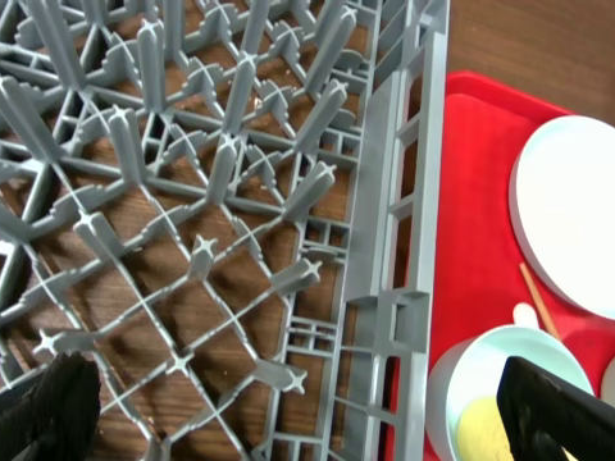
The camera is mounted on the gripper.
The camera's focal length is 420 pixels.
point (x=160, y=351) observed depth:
26cm
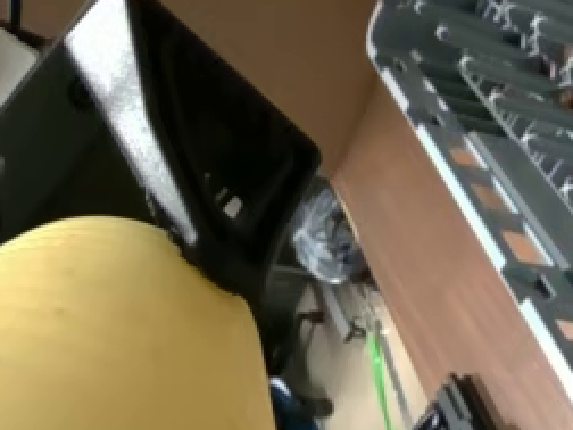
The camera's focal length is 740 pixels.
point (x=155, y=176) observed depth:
13cm
